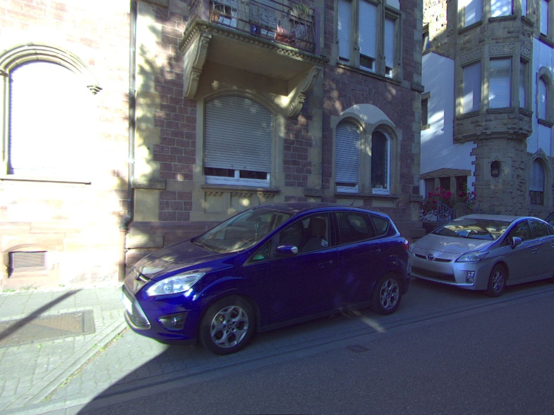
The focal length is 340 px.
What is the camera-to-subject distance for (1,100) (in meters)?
5.74

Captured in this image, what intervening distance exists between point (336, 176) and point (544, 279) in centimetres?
540

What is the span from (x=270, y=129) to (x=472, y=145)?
35.2 feet

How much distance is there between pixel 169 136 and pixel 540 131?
16839 millimetres

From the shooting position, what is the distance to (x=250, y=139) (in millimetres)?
7917

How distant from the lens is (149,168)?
6.59m

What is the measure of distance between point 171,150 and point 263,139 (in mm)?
2238

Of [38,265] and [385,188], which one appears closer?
[38,265]

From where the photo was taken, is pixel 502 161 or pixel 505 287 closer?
pixel 505 287

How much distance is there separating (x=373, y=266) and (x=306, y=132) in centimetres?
451

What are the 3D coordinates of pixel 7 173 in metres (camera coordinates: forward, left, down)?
(5.85, 4.58, -0.56)

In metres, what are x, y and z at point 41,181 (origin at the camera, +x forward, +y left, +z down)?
(5.89, 4.04, -0.43)

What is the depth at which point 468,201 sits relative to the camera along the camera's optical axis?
12.7 metres

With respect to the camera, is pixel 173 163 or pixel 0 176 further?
pixel 173 163

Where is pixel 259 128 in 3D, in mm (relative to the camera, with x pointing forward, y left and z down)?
(8003, 413, -1775)

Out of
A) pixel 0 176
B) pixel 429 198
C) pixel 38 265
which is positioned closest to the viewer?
pixel 0 176

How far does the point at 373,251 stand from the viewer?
16.1ft

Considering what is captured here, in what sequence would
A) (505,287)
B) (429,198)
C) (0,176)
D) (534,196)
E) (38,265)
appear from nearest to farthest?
(0,176) → (38,265) → (505,287) → (429,198) → (534,196)

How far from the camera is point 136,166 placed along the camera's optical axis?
646 cm

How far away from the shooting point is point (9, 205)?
225 inches

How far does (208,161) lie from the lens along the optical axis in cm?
740

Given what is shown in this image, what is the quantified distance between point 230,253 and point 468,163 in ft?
46.7

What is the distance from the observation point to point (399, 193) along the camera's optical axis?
10.6m
